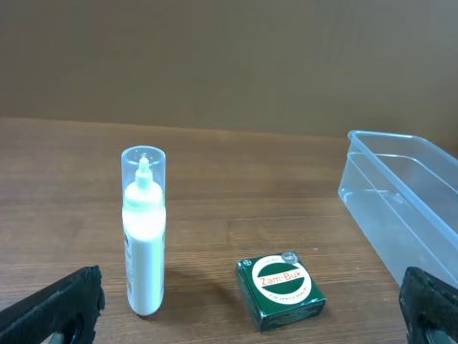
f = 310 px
Question: Is less or more of the white calamine lotion bottle at 143,158 found on the photo's left half than on its right half?
Answer: more

Question: After mirroring the image left-to-right, on which side of the gripper, right or left, would the white calamine lotion bottle at 143,158 sit?
Answer: right

